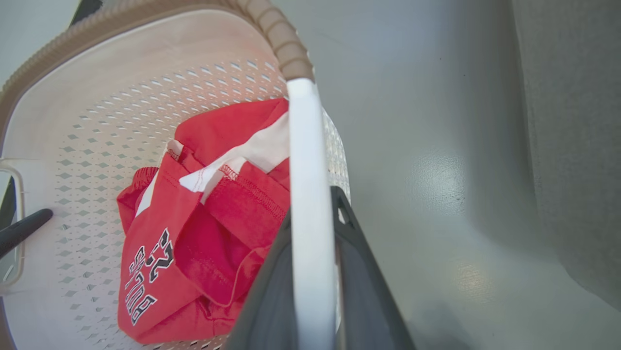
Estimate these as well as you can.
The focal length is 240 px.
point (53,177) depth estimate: 21 centimetres.
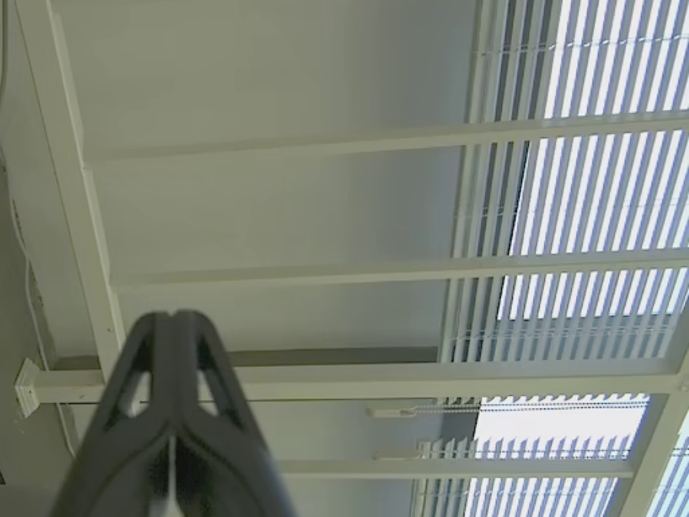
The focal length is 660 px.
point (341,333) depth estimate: 124 centimetres.
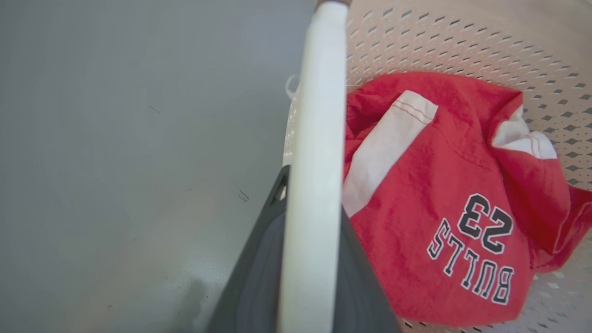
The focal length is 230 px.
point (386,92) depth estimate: 16 centimetres.
